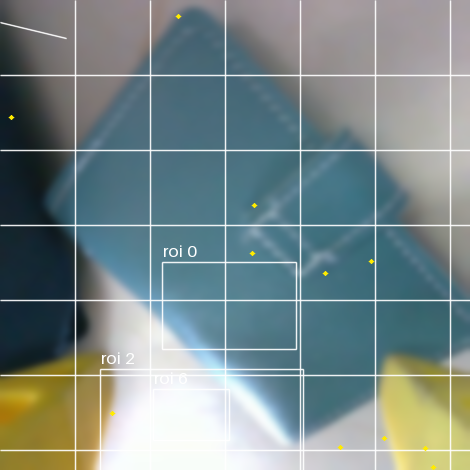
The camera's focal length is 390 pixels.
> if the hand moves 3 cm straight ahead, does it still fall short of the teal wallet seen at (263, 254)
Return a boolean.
false
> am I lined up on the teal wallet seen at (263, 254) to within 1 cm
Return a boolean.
false
